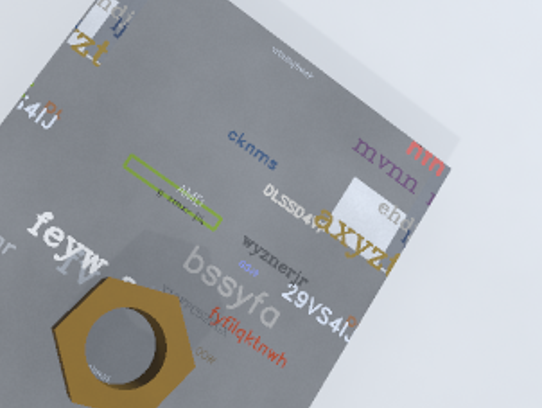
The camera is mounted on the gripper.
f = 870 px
Estimate the distance from the camera to the spot at pixel 22,187. Answer in a sentence.
=> In this image, the depth of the spot at pixel 22,187 is roughly 278 millimeters.
Quick one: depth of the nut at 160,367? Answer in a sentence.
=> Looking through the camera, the nut at 160,367 is about 266 millimeters away.
distance camera the book at 148,196
Answer in a sentence.
=> The depth at the book at 148,196 is 290 millimeters.
Compute the depth of the spot at pixel 419,351 in camera coordinates. Answer in a sentence.
=> The camera is separated from the spot at pixel 419,351 by 333 millimeters.
Let me know the depth of the spot at pixel 121,236. Answer in a sentence.
=> The distance between the lens and the spot at pixel 121,236 is 286 millimeters.
Find the depth of the spot at pixel 45,58. Answer in a sentence.
=> The distance between the lens and the spot at pixel 45,58 is 303 millimeters.
How far off is the book at 148,196 from the nut at 160,367? Answer in a sentence.
=> Going straight from the nut at 160,367 to the book at 148,196 covers 58 millimeters.
